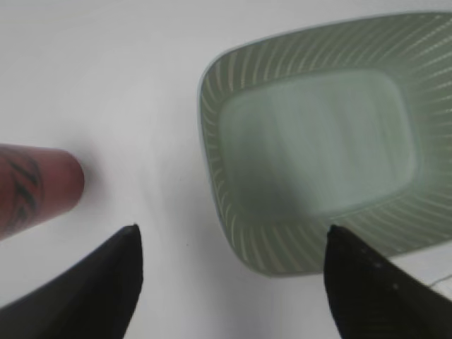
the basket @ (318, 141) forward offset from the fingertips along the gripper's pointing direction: 7.7 inches.
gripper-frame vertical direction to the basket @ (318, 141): Down.
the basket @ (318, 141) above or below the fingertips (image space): Above.
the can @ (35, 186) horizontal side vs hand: Left.
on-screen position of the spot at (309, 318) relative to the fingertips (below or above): Below.
